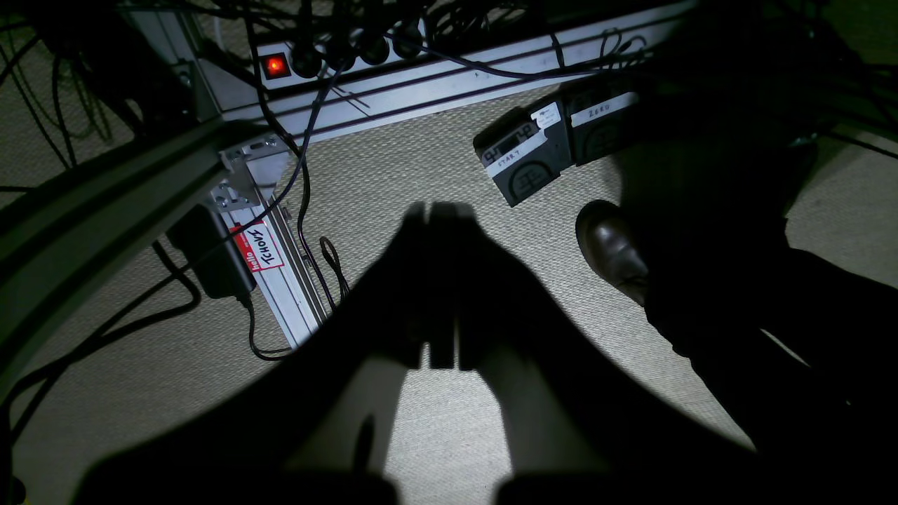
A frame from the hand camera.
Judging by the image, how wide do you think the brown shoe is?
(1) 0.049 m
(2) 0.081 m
(2) 0.081 m
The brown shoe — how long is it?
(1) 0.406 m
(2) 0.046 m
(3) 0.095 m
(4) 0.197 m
(4) 0.197 m
